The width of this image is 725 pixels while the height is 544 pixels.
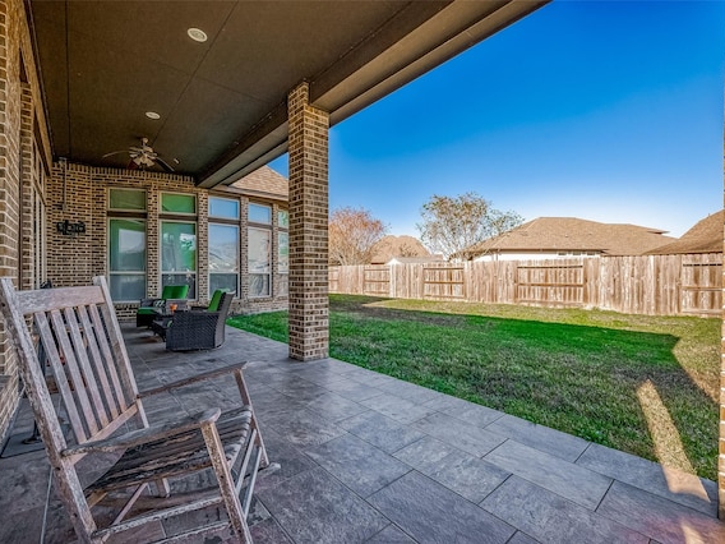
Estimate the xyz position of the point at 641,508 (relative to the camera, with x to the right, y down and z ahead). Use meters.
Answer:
(1.30, 1.10, 1.64)

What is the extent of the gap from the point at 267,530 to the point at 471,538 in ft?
2.80

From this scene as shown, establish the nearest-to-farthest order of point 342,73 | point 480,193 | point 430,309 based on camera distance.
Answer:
point 342,73 < point 430,309 < point 480,193

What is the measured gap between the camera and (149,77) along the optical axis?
422 centimetres

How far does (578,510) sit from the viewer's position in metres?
1.63

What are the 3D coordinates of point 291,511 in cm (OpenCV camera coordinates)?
(-33, 110, 161)

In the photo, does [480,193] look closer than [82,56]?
No

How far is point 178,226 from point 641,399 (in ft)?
29.9

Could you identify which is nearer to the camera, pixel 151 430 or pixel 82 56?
pixel 151 430

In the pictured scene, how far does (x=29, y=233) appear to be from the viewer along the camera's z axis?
3815 millimetres

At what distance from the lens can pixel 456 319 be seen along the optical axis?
8.20 m

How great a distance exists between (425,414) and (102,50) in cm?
480

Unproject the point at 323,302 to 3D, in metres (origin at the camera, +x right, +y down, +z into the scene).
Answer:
(-0.49, 0.38, 4.40)

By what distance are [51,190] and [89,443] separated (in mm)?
8361

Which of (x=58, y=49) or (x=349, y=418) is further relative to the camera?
(x=58, y=49)

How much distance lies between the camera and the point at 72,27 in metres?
3.36

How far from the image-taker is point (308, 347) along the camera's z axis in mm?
4278

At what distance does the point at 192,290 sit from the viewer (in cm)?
868

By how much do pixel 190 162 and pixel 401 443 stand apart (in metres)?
7.51

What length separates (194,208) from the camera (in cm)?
876

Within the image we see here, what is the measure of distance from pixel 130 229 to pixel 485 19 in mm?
8321

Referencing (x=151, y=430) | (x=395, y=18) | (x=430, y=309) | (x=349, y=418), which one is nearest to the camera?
(x=151, y=430)

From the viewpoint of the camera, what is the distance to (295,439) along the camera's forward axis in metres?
2.31
